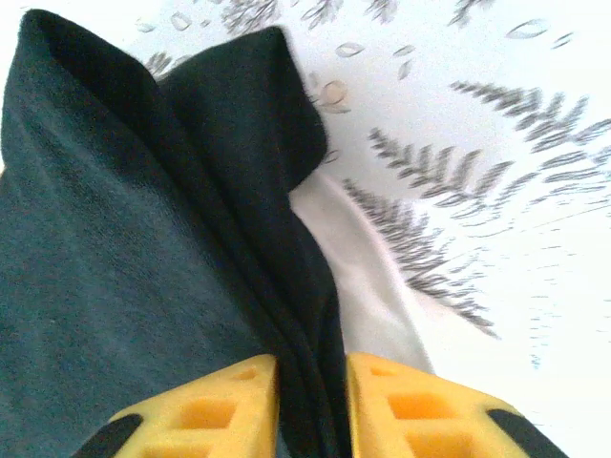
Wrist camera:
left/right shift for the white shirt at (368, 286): right by 2.2 centimeters
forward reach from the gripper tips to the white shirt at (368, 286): 5.0 centimeters
